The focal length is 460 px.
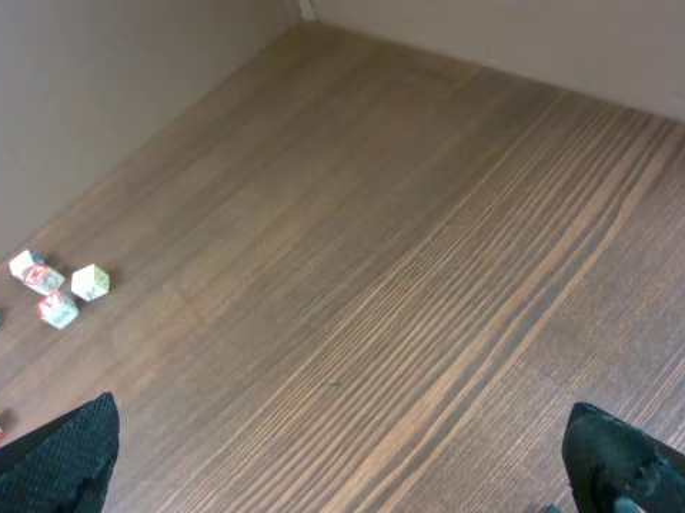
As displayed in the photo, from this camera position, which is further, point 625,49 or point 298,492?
point 625,49

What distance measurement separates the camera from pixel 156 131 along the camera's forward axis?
75.3cm

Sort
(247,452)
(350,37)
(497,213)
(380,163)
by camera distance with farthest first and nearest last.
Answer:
1. (350,37)
2. (380,163)
3. (497,213)
4. (247,452)

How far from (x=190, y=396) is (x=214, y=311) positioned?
9.6 cm

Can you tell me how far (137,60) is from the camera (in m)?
0.68

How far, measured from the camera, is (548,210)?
46.4cm

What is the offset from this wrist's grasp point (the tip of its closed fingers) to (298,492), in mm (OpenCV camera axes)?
(-35, 160, 287)

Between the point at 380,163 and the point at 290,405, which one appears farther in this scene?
the point at 380,163

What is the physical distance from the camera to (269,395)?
1.437 ft

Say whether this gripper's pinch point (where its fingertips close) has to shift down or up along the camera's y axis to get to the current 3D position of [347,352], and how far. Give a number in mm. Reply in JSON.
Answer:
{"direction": "down", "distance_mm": 56}

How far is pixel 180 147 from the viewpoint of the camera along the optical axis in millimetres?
714

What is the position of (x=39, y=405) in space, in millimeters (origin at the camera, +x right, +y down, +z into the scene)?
(-339, 167, 513)

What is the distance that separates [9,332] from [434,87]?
64.6 centimetres

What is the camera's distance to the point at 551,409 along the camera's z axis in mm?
363

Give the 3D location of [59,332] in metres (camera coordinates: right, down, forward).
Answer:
(-0.351, 0.094, 0.569)

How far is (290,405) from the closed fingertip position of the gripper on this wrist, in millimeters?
350

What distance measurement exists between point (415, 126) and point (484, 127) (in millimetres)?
85

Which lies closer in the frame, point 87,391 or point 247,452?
point 247,452

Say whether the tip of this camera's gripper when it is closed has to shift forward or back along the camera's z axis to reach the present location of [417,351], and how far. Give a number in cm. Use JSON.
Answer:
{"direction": "forward", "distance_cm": 32.5}

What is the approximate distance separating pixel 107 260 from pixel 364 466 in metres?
0.44

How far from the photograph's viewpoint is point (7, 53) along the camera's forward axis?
57.6 cm

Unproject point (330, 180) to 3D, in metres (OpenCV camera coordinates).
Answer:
(-0.015, -0.095, 0.577)

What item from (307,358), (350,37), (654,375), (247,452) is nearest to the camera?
(654,375)

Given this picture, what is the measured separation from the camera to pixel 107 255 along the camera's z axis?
624mm

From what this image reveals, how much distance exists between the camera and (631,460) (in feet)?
0.24

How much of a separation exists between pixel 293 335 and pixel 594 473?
1.300 feet

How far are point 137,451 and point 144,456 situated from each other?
0.038 feet
